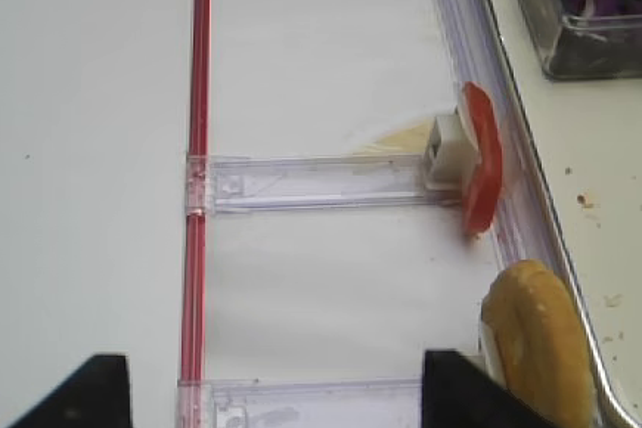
Input: I need to line up with the tomato slice. How far sideways (centimeters)? Use signs: + is right.
Output: 10.2
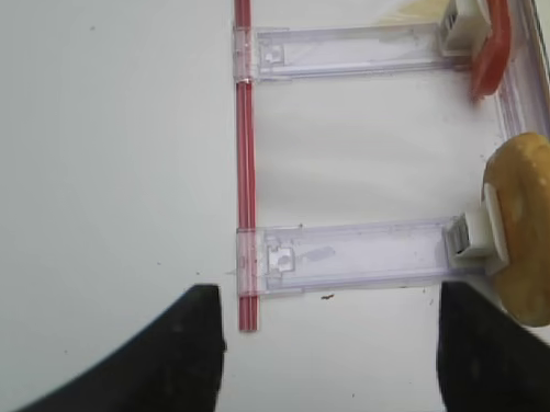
Input: I need to line up with the tomato slice at (x=501, y=30). How far sideways (centimeters)? Positive means right.
Output: 9.6
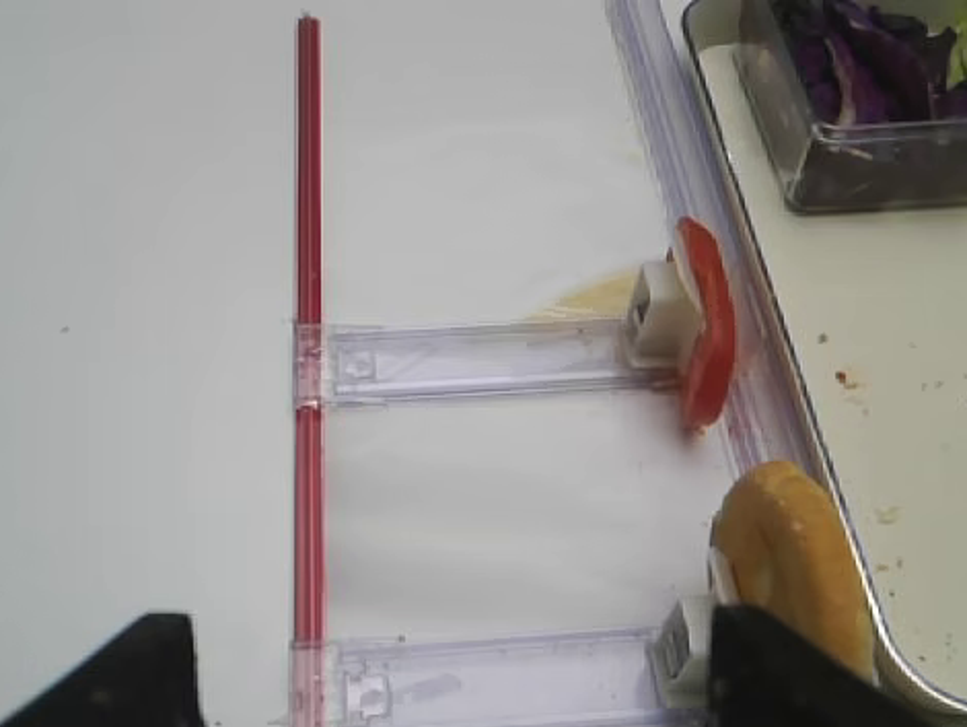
Input: I need to line up with the tray at (x=939, y=690). How far sideways (centimeters)? Count right as positive.
Output: 15.1
